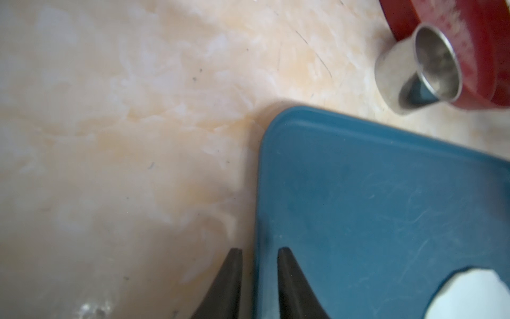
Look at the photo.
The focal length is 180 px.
If this photo were rotated 360 degrees, which side would the dough seen at (455, 301) be on, right or left?
Right.
Want the blue tray seen at (385, 205) closer to the image centre? Push it from which side, left or right?
Right.
